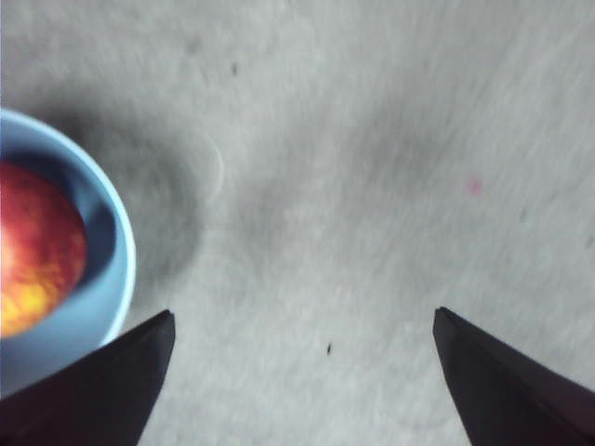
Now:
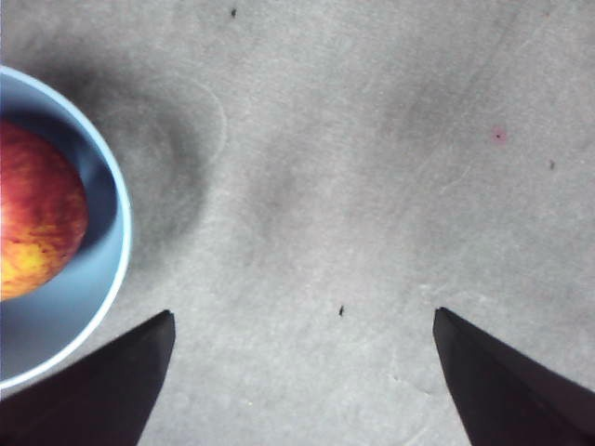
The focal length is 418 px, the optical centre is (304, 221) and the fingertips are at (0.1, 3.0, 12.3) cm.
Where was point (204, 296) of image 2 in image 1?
[195, 334]
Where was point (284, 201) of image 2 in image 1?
[277, 242]
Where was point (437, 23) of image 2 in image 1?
[419, 86]
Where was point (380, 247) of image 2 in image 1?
[367, 288]
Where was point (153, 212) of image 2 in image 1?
[149, 251]
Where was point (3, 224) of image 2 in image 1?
[7, 265]
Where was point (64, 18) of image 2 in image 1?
[72, 66]
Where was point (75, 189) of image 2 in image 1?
[77, 228]
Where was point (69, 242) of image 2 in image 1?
[69, 279]
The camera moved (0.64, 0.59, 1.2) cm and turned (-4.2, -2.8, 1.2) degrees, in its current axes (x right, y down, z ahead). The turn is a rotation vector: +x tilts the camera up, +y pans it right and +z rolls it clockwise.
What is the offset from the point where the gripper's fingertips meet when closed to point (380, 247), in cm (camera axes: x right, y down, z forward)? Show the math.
Match in image 1: (367, 288)
Lens distortion: small
Without the rotation = (367, 288) rotated by (4.2, 2.8, -1.2) degrees = (388, 256)
Shift in y = 256 - 247 = 9 px, too small to triangulate
Depth: about 22.9 cm
Right of the camera = (x - centre x) * depth / focal length = (380 - 304) * 22.9 / 418 = 4.2 cm
Down from the camera = (y - centre y) * depth / focal length = (247 - 221) * 22.9 / 418 = 1.4 cm
Offset = (right, down, depth) - fingertips = (4.2, 1.4, 22.9) - (0.1, 3.0, 12.3) = (4.1, -1.6, 10.6) cm
Would the fingertips close on that exact spot? no
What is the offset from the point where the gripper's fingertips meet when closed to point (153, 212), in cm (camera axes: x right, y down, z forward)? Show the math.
Match in image 1: (149, 251)
Lens distortion: small
Without the rotation = (149, 251) rotated by (4.2, 2.8, -1.2) degrees = (173, 223)
Shift in x = 173 - 153 = 20 px
Pixels from centre = 173 - 304 = -131 px
Depth = (focal length * move right - pixels from centre * move ahead) / shift = (418 * 0.64 - (-131) * 1.2) / 20 = (267.52 - (-157.2)) / 20 = 424.72 / 20 = 21.2 cm
Right of the camera = (x - centre x) * depth / focal length = (153 - 304) * 21.2 / 418 = -7.7 cm
Down from the camera = (y - centre y) * depth / focal length = (212 - 221) * 21.2 / 418 = -0.5 cm
Offset = (right, down, depth) - fingertips = (-7.7, -0.5, 21.2) - (0.1, 3.0, 12.3) = (-7.8, -3.5, 8.9) cm
Would the fingertips close on that exact spot? no
